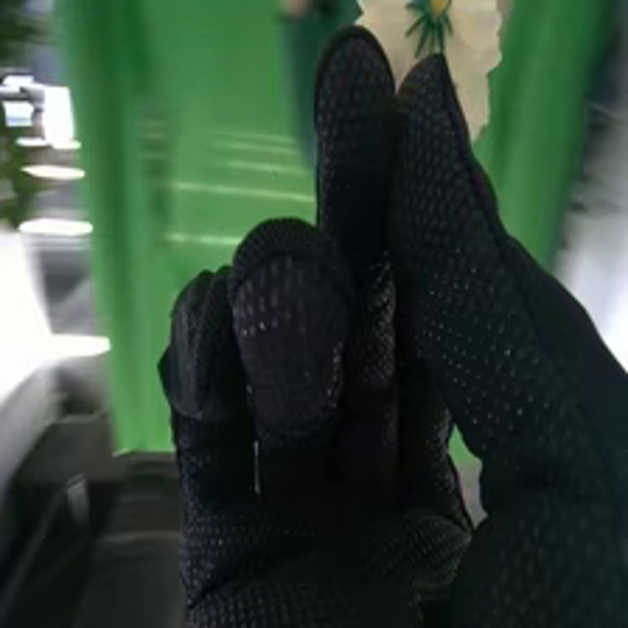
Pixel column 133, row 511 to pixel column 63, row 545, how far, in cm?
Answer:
~44 cm
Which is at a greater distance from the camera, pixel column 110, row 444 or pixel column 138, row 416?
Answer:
Pixel column 110, row 444
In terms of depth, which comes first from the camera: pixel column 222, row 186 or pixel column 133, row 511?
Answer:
Pixel column 222, row 186
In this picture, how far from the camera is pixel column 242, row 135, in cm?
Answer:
~105 cm
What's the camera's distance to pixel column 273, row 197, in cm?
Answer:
~110 cm
